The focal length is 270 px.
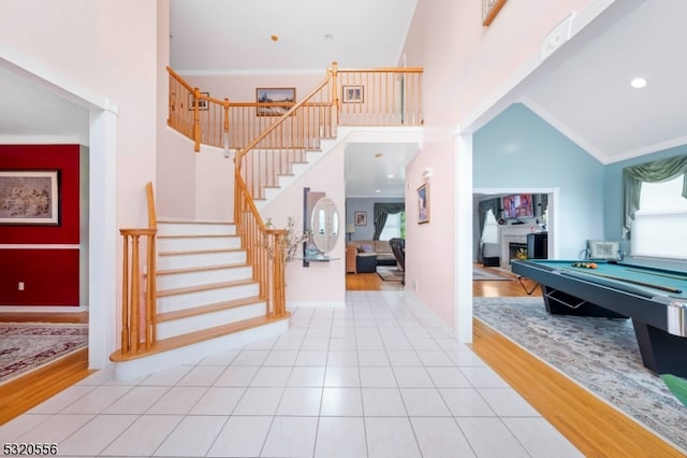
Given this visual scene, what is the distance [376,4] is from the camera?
4.86m

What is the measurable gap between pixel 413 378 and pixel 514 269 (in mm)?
2818

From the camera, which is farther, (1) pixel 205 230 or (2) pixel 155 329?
(1) pixel 205 230

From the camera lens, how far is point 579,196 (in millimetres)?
5637

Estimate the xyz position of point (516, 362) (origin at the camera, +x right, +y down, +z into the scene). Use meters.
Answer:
(1.63, 1.25, 2.58)

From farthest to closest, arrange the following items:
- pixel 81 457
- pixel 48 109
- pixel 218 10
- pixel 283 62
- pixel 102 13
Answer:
pixel 283 62 > pixel 218 10 > pixel 48 109 > pixel 102 13 > pixel 81 457

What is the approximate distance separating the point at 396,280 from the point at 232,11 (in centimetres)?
643

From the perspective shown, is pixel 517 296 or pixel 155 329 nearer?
pixel 155 329

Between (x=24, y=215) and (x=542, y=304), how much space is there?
8209 mm

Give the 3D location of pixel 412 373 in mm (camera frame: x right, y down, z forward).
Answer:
(596, 1242, 2363)

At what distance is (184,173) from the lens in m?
4.55

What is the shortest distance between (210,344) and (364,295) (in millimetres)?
3099

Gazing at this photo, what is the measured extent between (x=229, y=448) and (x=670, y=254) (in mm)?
6848

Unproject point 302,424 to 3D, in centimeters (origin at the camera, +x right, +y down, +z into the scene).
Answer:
(-26, 124, 174)

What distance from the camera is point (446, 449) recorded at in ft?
5.07

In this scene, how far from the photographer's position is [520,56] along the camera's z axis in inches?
75.5

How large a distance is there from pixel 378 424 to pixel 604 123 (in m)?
6.24

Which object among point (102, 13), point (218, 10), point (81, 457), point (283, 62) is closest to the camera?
point (81, 457)

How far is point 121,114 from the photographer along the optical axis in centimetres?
262

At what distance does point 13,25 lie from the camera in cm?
177

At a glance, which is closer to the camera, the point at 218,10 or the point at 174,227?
the point at 174,227

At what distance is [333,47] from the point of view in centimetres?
599

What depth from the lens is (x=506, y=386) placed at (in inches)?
85.7
